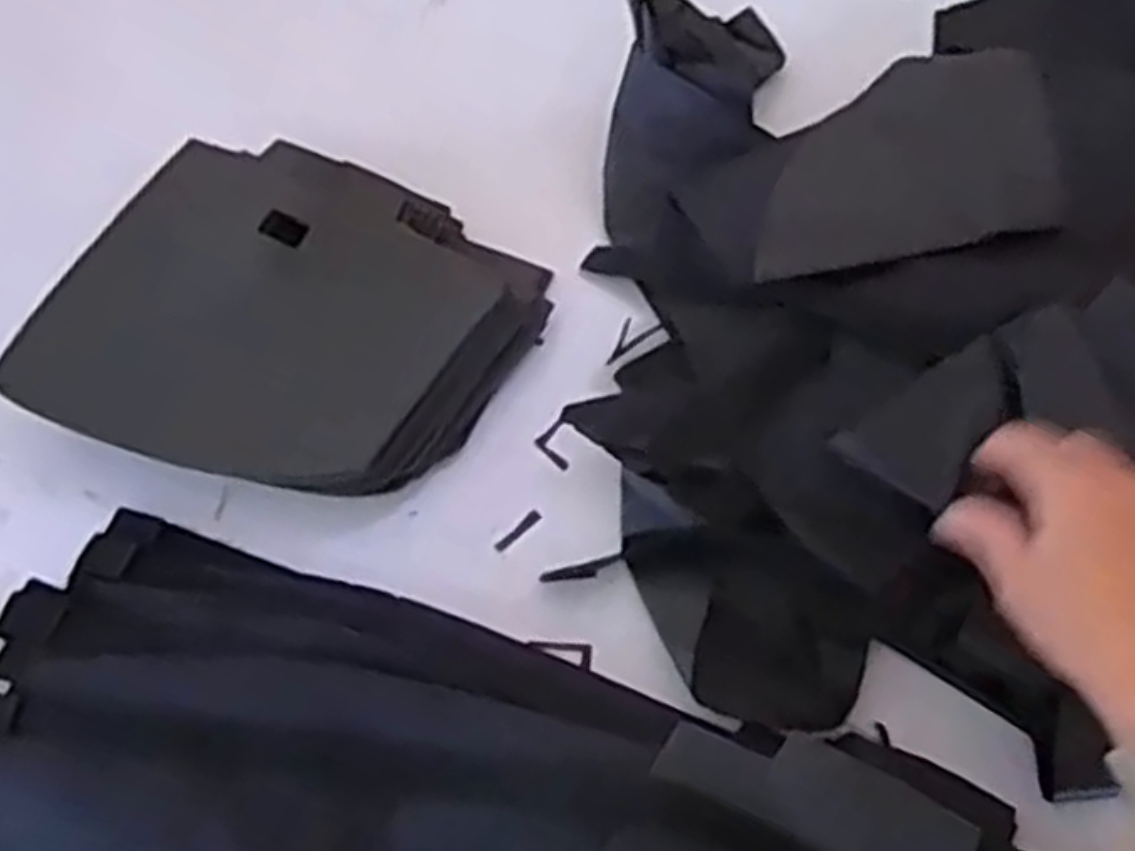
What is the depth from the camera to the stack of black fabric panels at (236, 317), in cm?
63.8
